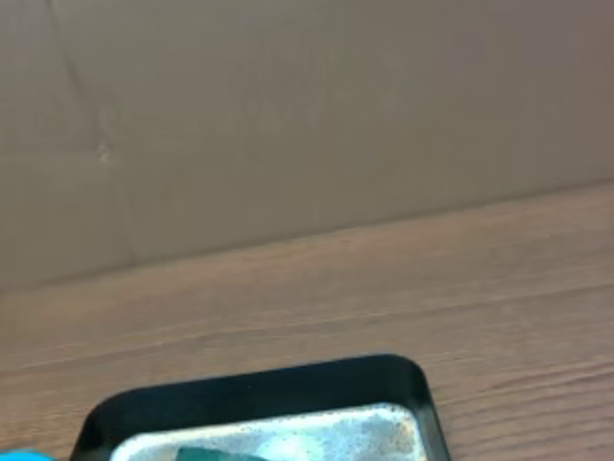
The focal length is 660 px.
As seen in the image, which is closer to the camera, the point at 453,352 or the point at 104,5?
the point at 453,352

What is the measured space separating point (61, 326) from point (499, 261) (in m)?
0.364

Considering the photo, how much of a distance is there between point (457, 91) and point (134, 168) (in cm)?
28.9

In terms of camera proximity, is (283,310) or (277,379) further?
(283,310)

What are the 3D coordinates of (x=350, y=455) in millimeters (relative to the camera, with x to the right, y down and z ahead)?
(22, 115, 333)

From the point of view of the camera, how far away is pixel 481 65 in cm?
57.2

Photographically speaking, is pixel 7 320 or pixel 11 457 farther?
pixel 7 320

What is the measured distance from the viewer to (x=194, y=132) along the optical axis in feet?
1.914

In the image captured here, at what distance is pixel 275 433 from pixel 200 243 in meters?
0.306

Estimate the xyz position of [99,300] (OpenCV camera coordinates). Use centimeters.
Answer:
(-19.0, 6.4, 58.0)

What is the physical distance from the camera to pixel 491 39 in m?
0.563

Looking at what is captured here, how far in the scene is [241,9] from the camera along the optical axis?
544 millimetres

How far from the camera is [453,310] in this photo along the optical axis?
468 millimetres

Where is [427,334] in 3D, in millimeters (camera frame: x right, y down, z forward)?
(78, 70, 444)

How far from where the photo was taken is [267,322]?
0.495 metres

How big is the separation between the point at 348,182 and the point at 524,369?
26.2 centimetres

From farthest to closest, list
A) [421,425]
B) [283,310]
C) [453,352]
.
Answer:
[283,310] → [453,352] → [421,425]

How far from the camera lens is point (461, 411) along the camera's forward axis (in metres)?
0.370

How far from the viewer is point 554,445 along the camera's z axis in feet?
1.104

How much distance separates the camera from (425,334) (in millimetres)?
444

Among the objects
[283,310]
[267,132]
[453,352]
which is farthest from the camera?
[267,132]

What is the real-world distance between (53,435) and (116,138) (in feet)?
0.923

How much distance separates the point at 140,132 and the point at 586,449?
1.399 feet
